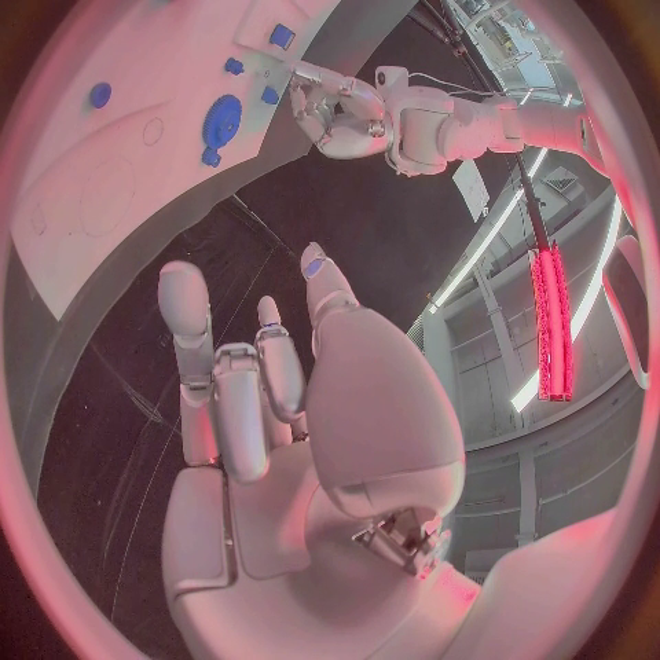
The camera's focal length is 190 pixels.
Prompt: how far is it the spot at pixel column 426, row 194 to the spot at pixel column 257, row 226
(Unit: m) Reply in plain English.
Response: Straight line: 0.966m.

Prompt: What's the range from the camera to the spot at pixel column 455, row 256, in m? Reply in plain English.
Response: That's 1.002m.

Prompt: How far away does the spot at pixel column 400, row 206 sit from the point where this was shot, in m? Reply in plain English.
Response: The camera is 0.904m from the spot at pixel column 400, row 206.

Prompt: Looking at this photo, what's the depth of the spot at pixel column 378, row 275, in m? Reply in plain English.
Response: 1.071m or so.

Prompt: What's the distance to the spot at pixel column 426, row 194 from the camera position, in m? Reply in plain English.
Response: Its depth is about 0.865m.

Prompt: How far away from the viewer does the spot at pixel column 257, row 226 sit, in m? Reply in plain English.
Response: Close to 0.894m.

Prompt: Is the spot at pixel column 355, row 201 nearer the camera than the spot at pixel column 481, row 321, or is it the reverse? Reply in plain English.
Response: Closer: the spot at pixel column 355, row 201

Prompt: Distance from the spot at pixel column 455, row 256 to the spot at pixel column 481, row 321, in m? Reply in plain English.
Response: Best guess: 2.175m.

